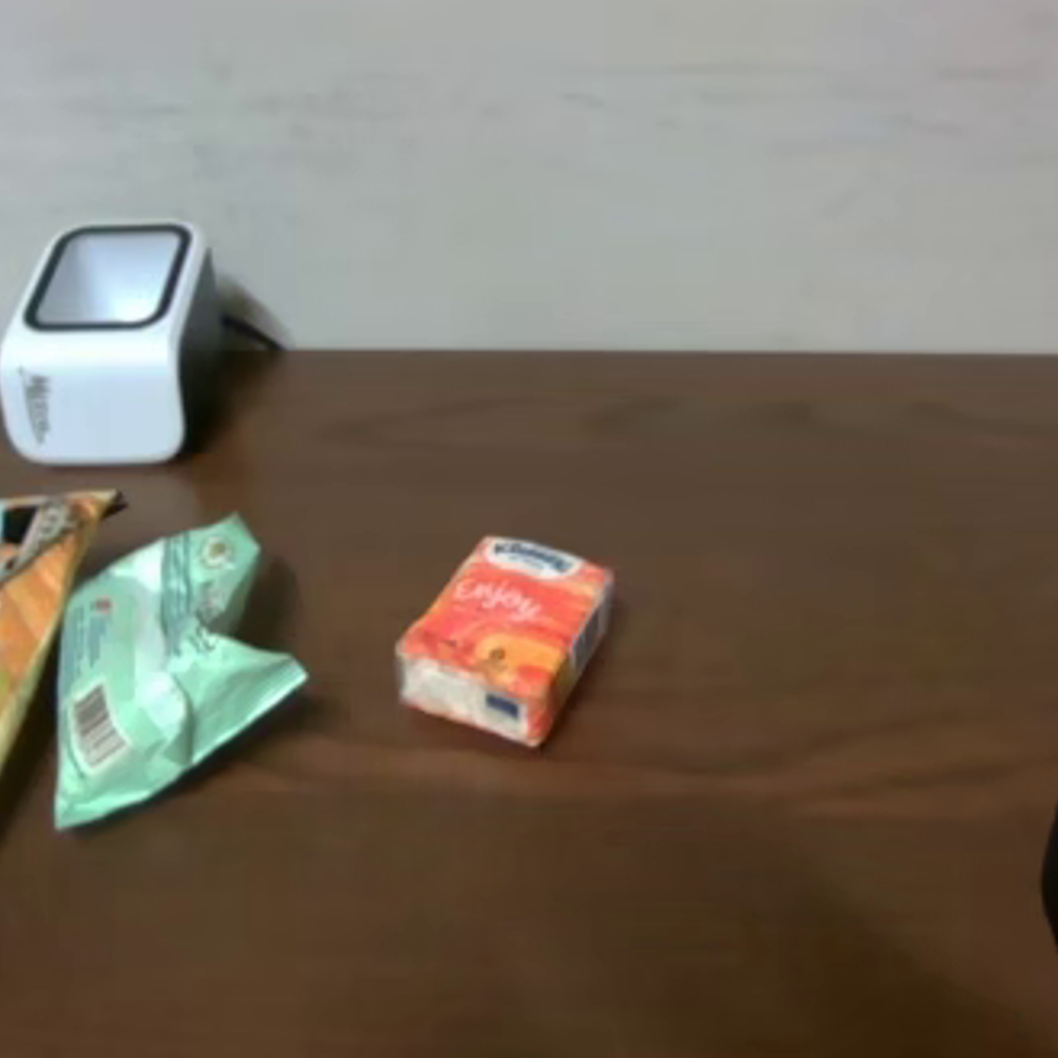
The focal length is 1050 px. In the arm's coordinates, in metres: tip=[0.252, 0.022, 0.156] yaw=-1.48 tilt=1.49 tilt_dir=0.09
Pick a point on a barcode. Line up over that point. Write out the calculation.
Barcode: pixel (98, 741)
Spot straight below the gripper: below the image
Error right in the image ≈ -0.122 m
Error up in the image ≈ 0.171 m
Image right, in the arm's axes = (cos(yaw), sin(yaw)) = (cos(-1.48), sin(-1.48)) = (0.091, -0.996)
Image up, in the arm's axes = (-sin(yaw), cos(yaw)) = (0.996, 0.091)
Move = error right × image right + error up × image up = -0.122 × (0.091, -0.996) + 0.171 × (0.996, 0.091) = (0.159, 0.137) m
New position = tip + move = (0.252, 0.022) + (0.159, 0.137) = (0.411, 0.159) m
Distance to move = √(0.159² + 0.137²) = 0.210 m
Lined up before moving (within 0.02 m)? 0.210 ≥ 0.02, so no
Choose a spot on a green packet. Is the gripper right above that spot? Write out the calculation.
Green packet: pixel (168, 683)
Spot straight below the gripper: below the image
Error right in the image ≈ -0.101 m
Error up in the image ≈ 0.181 m
Image right, in the arm's axes = (cos(yaw), sin(yaw)) = (cos(-1.48), sin(-1.48)) = (0.091, -0.996)
Image up, in the arm's axes = (-sin(yaw), cos(yaw)) = (0.996, 0.091)
Move = error right × image right + error up × image up = -0.101 × (0.091, -0.996) + 0.181 × (0.996, 0.091) = (0.171, 0.117) m
New position = tip + move = (0.252, 0.022) + (0.171, 0.117) = (0.423, 0.139) m
Distance to move = √(0.171² + 0.117²) = 0.207 m
Lined up (within 0.02 m)? 0.207 ≥ 0.02, so no
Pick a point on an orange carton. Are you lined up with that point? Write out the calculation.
Orange carton: pixel (496, 647)
Spot straight below the gripper: below the image
Error right in the image ≈ -0.003 m
Error up in the image ≈ 0.202 m
Image right, in the arm's axes = (cos(yaw), sin(yaw)) = (cos(-1.48), sin(-1.48)) = (0.091, -0.996)
Image up, in the arm's axes = (-sin(yaw), cos(yaw)) = (0.996, 0.091)
Move = error right × image right + error up × image up = -0.003 × (0.091, -0.996) + 0.202 × (0.996, 0.091) = (0.201, 0.021) m
New position = tip + move = (0.252, 0.022) + (0.201, 0.021) = (0.453, 0.043) m
Distance to move = √(0.201² + 0.021²) = 0.202 m
Lined up (within 0.02 m)? 0.202 ≥ 0.02, so no
